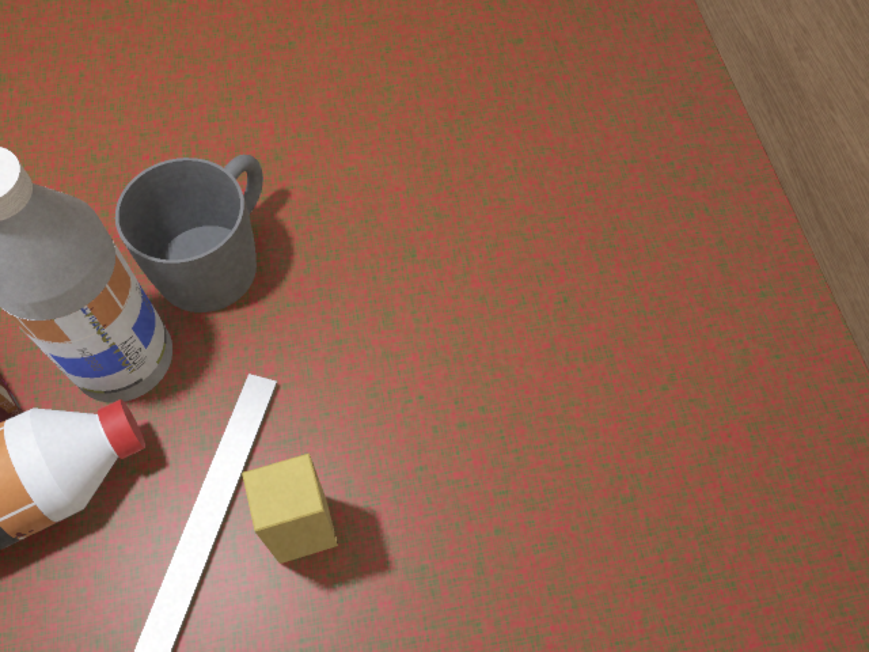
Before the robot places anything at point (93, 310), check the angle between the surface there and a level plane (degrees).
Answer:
Approx. 90 deg.
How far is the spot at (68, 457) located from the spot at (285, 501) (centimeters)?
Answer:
Approx. 12.5cm.
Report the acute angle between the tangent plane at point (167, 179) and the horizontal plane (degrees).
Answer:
Approx. 89 deg.
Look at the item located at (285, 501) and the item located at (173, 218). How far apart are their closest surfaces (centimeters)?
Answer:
Approx. 13.2cm.
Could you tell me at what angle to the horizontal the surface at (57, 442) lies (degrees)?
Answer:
Approx. 33 deg.
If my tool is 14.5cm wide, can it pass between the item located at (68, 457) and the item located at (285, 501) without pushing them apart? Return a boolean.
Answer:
False
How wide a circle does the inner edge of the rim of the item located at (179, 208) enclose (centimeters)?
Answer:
Approx. 6.9cm.
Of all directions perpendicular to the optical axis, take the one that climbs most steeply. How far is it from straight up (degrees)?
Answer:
Approx. 63 deg.
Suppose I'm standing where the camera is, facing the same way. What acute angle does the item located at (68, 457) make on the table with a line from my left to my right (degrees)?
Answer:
Approx. 29 deg.
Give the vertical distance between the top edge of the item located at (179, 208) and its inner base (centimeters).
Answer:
Approx. 6.4cm.
